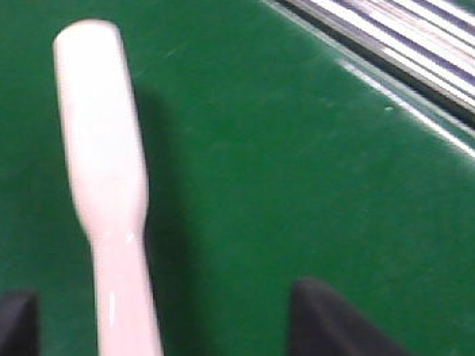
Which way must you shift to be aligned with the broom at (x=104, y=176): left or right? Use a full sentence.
For alignment with the broom at (x=104, y=176), the direction of travel is left.
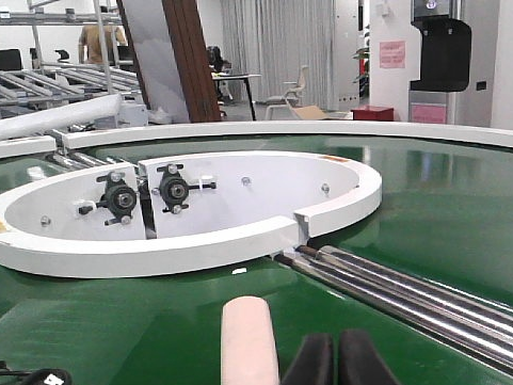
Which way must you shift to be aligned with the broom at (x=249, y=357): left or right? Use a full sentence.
For alignment with the broom at (x=249, y=357), the direction of travel is left.
